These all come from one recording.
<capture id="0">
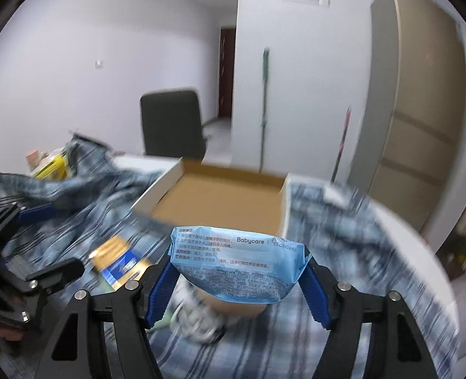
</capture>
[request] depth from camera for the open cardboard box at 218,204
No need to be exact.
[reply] 36 cm
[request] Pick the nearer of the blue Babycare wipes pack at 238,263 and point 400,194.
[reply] The blue Babycare wipes pack at 238,263
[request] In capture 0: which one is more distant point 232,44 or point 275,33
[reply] Point 232,44
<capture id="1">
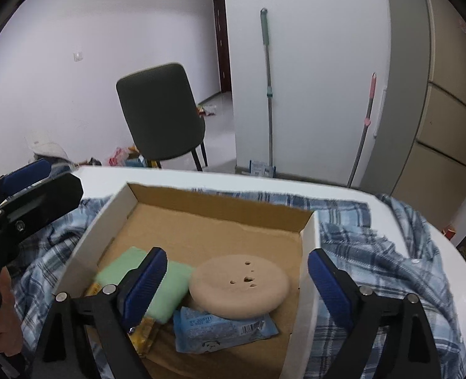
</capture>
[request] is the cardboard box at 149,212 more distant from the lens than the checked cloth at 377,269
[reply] Yes
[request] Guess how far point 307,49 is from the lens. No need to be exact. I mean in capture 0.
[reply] 95 cm
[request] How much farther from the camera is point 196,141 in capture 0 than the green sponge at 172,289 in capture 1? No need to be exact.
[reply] 106 cm
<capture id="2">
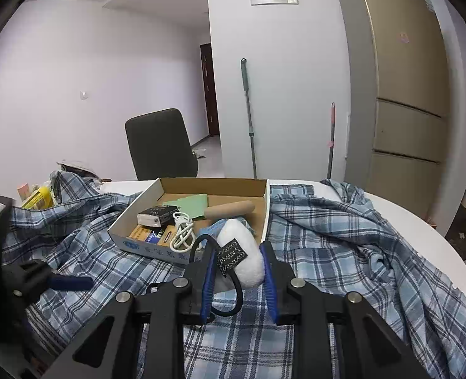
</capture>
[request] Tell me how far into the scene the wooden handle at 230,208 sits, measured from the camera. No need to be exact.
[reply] 28 cm
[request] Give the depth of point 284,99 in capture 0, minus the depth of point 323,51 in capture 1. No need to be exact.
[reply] 44 cm
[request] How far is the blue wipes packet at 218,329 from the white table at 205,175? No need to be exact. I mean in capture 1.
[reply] 24 cm
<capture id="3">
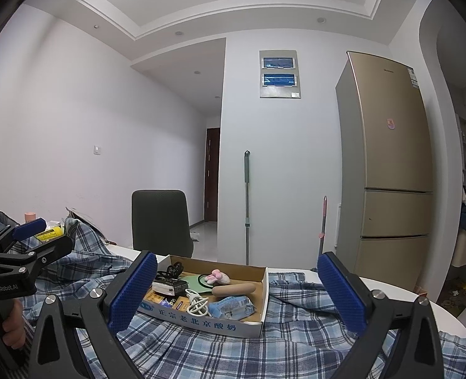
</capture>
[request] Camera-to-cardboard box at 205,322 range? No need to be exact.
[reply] 23 cm
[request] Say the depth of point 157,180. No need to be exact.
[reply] 270 cm
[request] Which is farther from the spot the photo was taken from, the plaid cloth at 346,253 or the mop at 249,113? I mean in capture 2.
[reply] The mop
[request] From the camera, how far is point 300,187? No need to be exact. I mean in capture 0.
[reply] 43 cm
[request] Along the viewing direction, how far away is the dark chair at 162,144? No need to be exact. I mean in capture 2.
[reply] 105 cm
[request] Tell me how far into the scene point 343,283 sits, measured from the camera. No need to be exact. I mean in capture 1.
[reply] 7 cm
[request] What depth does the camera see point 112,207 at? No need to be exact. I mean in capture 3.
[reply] 184 cm
